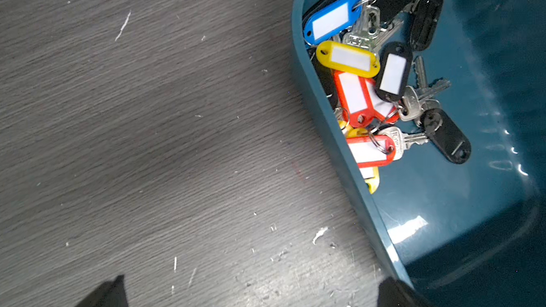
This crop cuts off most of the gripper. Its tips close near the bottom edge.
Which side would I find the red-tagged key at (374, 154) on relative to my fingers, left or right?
Pretty sure it's right.
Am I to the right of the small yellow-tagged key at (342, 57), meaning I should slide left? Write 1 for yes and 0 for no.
0
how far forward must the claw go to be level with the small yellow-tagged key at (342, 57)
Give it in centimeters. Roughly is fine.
Roughly 14 cm.
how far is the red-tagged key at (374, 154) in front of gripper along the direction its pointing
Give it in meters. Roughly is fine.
About 0.12 m.
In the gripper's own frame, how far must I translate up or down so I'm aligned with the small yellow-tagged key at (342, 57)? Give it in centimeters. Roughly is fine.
It's 5 cm up.
